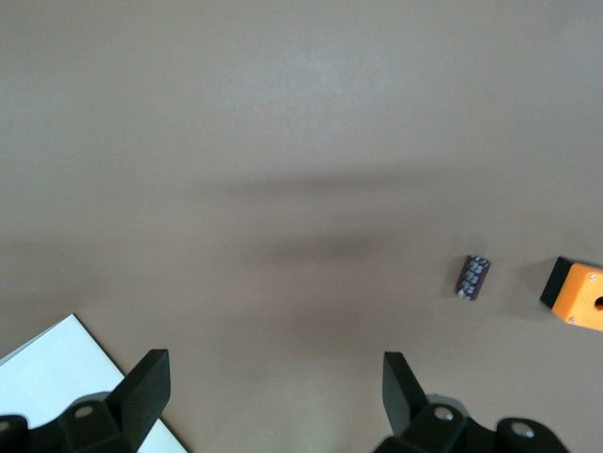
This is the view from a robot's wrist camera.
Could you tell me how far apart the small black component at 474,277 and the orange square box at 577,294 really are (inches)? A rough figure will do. 5
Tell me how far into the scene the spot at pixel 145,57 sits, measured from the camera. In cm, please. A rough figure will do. 48
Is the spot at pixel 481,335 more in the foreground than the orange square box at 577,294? no
